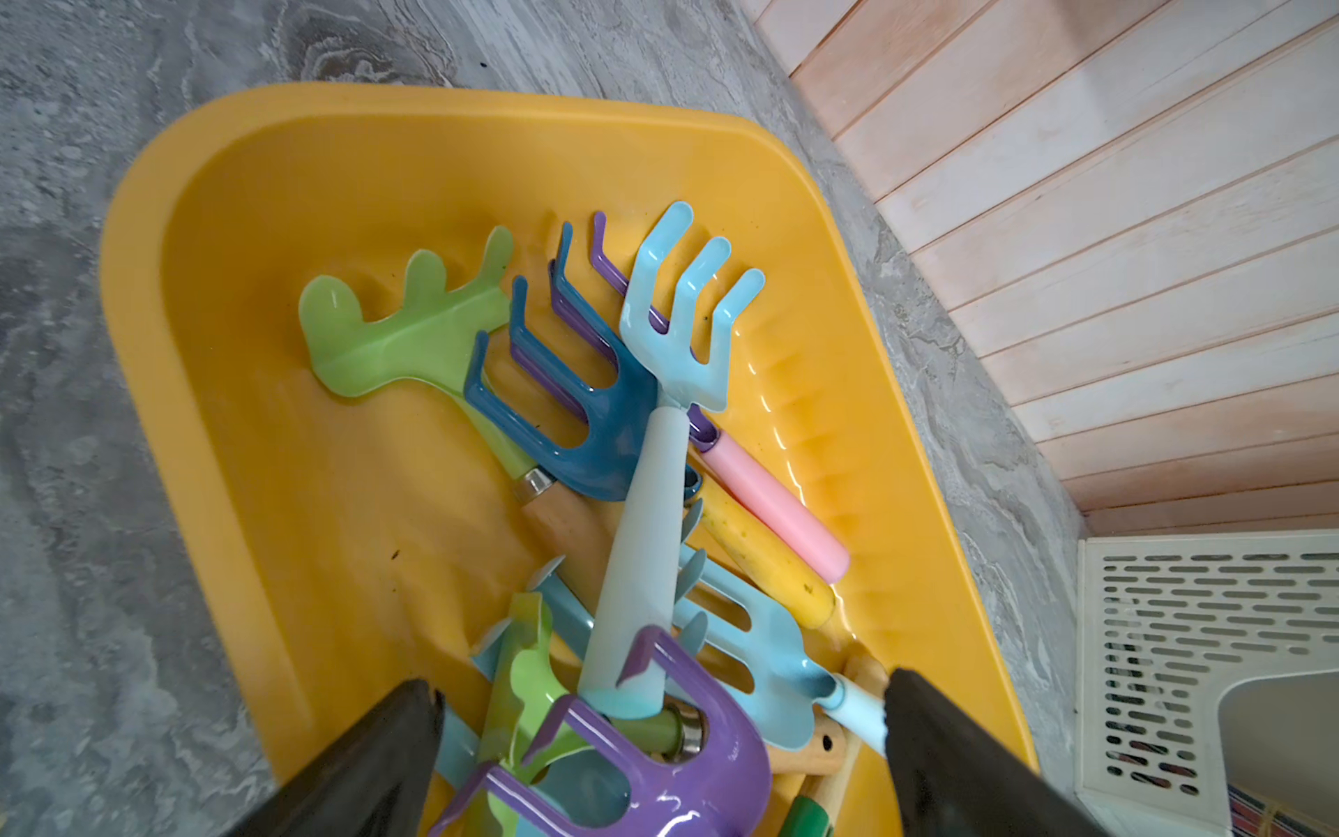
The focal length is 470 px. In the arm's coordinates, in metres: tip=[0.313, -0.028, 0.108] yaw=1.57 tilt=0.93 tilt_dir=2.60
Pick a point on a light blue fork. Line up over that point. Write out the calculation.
Light blue fork: pixel (639, 577)
Where the gripper would land: (533, 651)
Error right in the image ≈ 0.022 m
Error up in the image ≈ 0.021 m
Image right, in the arm's axes = (cos(yaw), sin(yaw)) = (cos(1.57), sin(1.57)) = (0.001, 1.000)
Image up, in the arm's axes = (-sin(yaw), cos(yaw)) = (-1.000, 0.001)
Move = error right · image right + error up · image up = 0.022 · (0.001, 1.000) + 0.021 · (-1.000, 0.001) = (-0.021, 0.022) m
Target = tip + move = (0.313, -0.028) + (-0.021, 0.022) = (0.292, -0.006) m
Length of the move = √((-0.021)² + 0.022²) = 0.030 m
Lined up before moving (within 0.02 m)? 0.030 ≥ 0.02, so no
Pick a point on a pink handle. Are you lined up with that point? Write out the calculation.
Pink handle: pixel (736, 469)
Where the gripper would land: (533, 651)
Error right in the image ≈ 0.094 m
Error up in the image ≈ 0.067 m
Image right, in the arm's axes = (cos(yaw), sin(yaw)) = (cos(1.57), sin(1.57)) = (0.001, 1.000)
Image up, in the arm's axes = (-sin(yaw), cos(yaw)) = (-1.000, 0.001)
Move = error right · image right + error up · image up = 0.094 · (0.001, 1.000) + 0.067 · (-1.000, 0.001) = (-0.067, 0.094) m
Target = tip + move = (0.313, -0.028) + (-0.067, 0.094) = (0.246, 0.066) m
Length of the move = √((-0.067)² + 0.094²) = 0.115 m
Lined up (within 0.02 m)? 0.115 ≥ 0.02, so no
